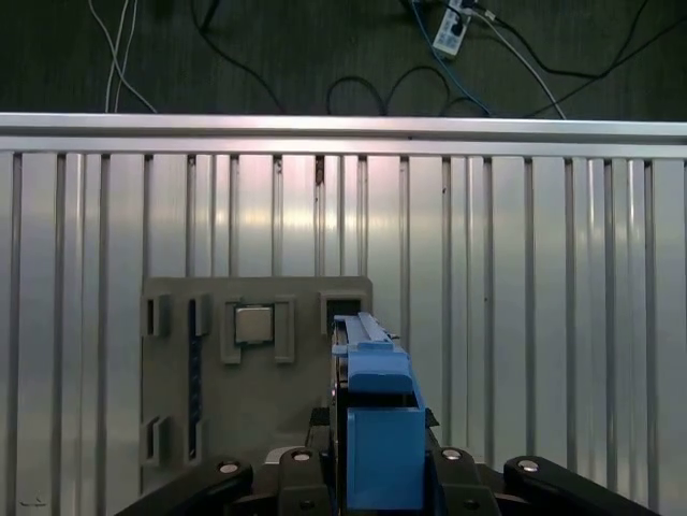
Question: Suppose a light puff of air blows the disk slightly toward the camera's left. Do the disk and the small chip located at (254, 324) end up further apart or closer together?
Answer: Closer together

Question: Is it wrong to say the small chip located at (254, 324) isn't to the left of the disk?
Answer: Yes

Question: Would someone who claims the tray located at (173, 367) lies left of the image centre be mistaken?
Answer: No

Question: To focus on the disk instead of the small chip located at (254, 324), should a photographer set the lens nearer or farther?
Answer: Nearer

